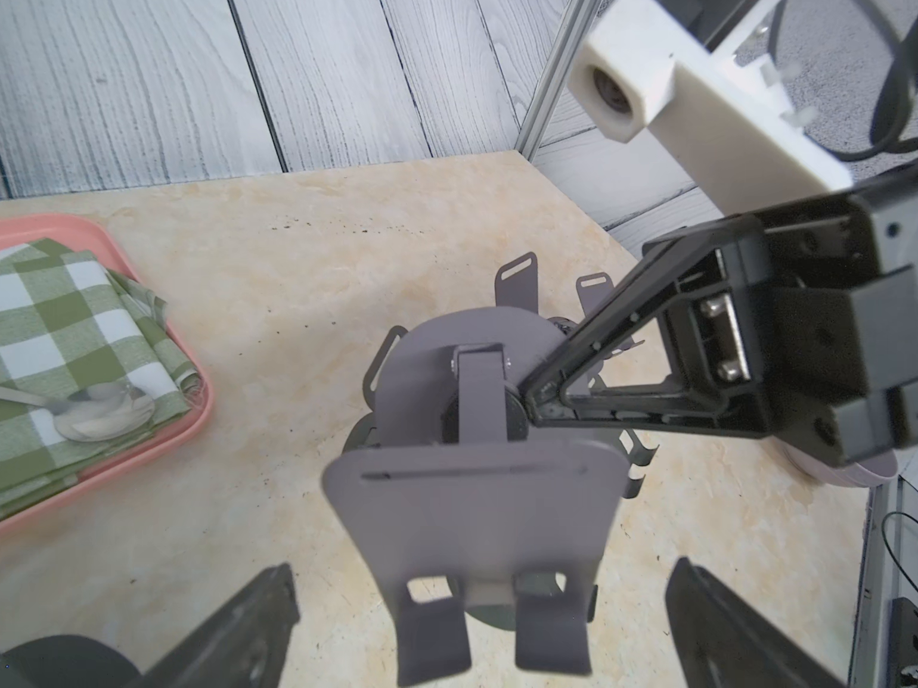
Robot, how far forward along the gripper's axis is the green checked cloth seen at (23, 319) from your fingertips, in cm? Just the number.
17.1

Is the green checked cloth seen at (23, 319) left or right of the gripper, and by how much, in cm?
28.2 to the left

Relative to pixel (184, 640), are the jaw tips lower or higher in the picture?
higher

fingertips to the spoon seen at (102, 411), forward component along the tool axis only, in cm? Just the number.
13.3

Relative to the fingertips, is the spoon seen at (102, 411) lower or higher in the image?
higher

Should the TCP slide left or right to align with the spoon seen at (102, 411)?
left

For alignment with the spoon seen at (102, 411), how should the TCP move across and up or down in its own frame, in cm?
21.8 to the left; 4.7 down

